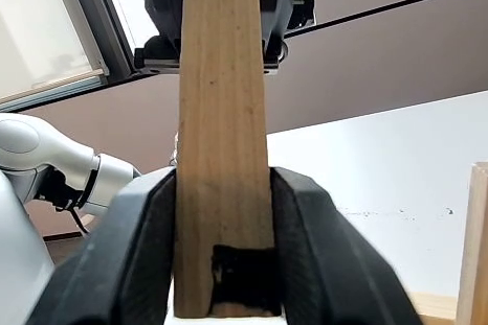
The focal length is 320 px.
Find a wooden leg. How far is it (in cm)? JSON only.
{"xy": [224, 209], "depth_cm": 9.5}
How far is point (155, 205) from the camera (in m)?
0.077
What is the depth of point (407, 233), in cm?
45.7
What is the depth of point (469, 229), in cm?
19.0
